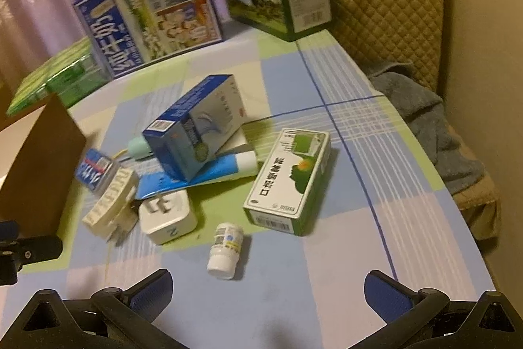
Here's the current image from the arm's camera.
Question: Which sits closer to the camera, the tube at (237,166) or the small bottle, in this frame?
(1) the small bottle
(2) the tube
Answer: (1) the small bottle

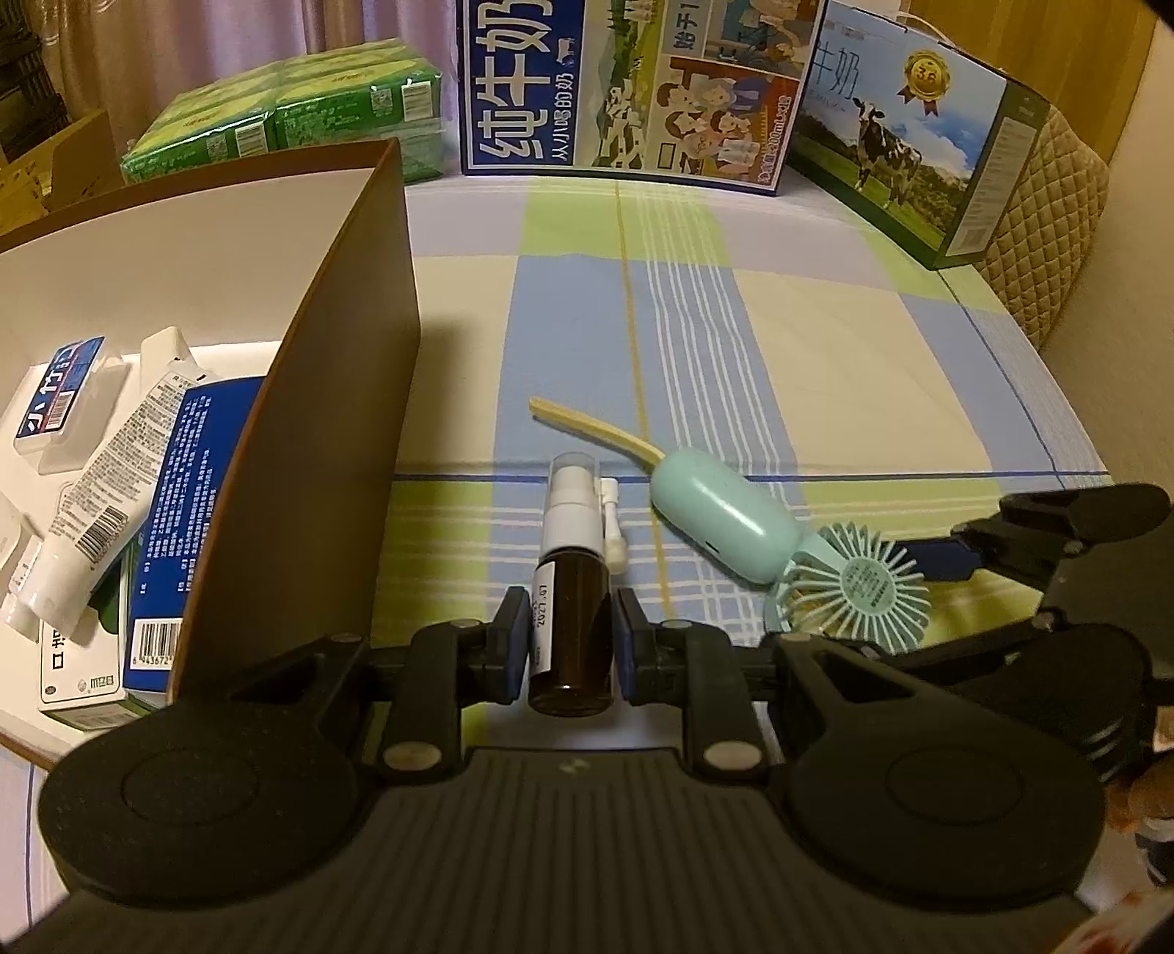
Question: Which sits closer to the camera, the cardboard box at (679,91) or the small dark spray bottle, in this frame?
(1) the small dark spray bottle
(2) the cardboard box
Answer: (1) the small dark spray bottle

